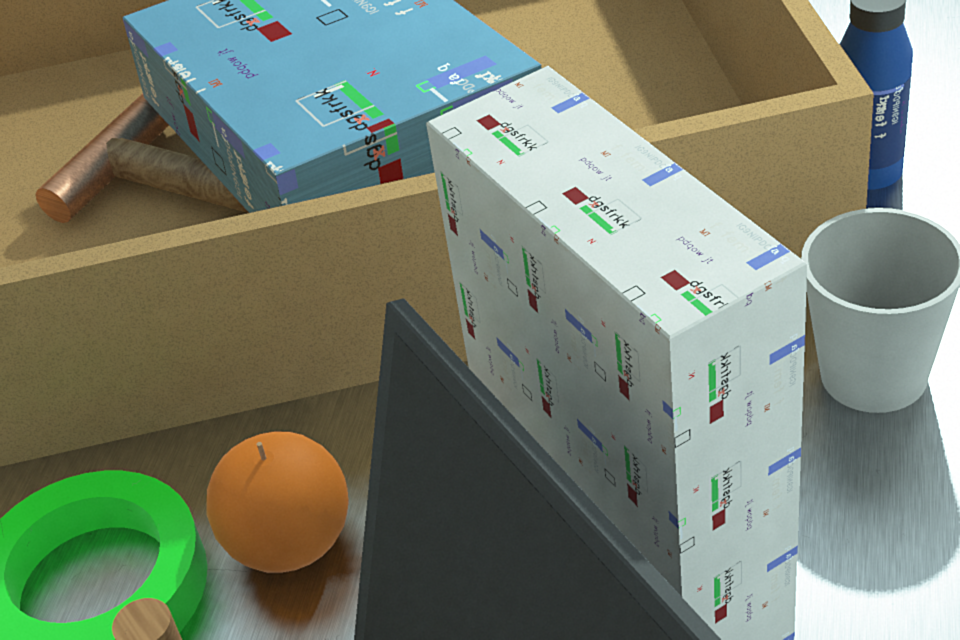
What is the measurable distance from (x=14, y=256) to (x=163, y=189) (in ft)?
0.33

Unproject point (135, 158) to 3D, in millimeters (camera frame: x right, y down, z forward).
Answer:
(-215, -101, 973)

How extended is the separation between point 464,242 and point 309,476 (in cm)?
15.0

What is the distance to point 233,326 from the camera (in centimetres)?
80.2

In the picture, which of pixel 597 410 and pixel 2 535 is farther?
pixel 2 535

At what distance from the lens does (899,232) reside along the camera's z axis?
30.81 inches

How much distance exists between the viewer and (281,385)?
0.84 meters

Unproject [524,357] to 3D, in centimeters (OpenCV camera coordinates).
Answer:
(1.9, 1.6, 65.0)

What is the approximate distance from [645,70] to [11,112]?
17.22 inches

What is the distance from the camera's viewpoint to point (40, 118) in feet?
3.51

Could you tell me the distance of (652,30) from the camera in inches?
41.69

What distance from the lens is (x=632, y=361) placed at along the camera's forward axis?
1.821 ft

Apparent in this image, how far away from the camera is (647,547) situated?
626mm

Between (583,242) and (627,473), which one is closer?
(583,242)

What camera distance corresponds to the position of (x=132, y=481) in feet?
2.57

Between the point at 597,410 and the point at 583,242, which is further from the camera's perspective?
the point at 597,410

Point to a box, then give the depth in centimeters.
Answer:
(634,338), 54.5 centimeters

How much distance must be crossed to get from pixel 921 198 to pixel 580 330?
39.5 cm
